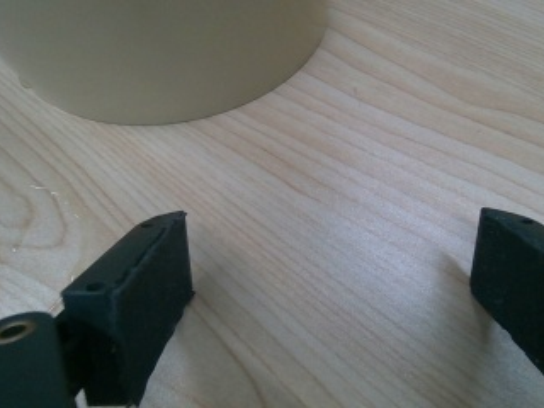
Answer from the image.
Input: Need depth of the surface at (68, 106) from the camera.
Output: 13cm
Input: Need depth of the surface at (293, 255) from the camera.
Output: 11cm
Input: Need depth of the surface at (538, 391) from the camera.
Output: 8cm
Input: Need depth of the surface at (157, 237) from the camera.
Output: 8cm
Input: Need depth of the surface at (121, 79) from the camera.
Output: 11cm
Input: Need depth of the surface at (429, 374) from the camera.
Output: 9cm
